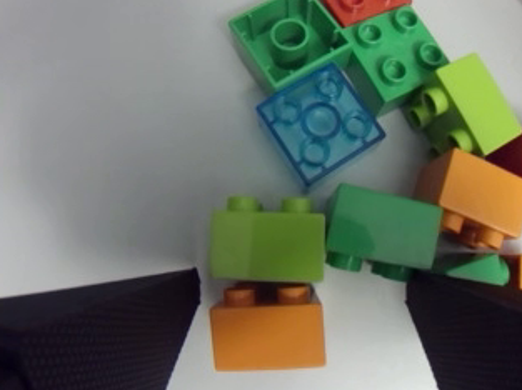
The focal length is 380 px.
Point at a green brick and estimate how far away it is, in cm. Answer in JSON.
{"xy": [267, 239], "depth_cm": 10.1}
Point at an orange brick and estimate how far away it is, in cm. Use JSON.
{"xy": [271, 332], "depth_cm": 9.7}
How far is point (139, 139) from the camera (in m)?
0.14
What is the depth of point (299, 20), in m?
0.12
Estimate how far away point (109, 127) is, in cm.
13.6
